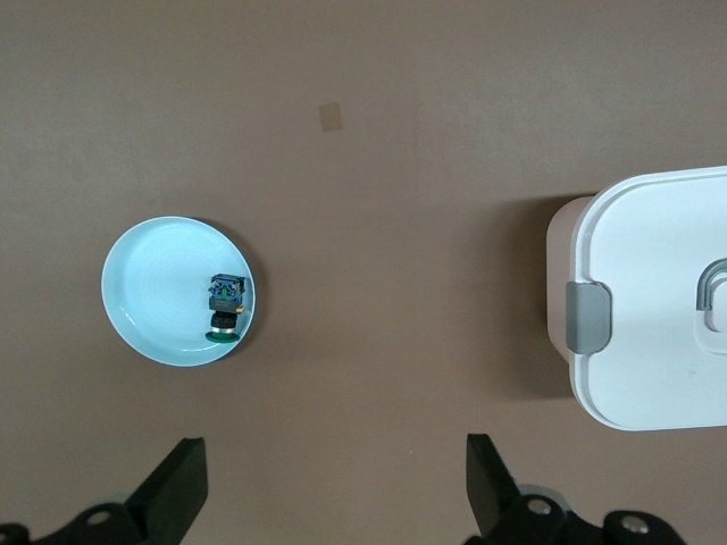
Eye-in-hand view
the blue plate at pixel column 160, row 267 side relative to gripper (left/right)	Left
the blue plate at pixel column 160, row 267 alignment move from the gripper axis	24.1 centimetres left, 4.2 centimetres up
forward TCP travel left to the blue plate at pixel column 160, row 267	37.4 centimetres
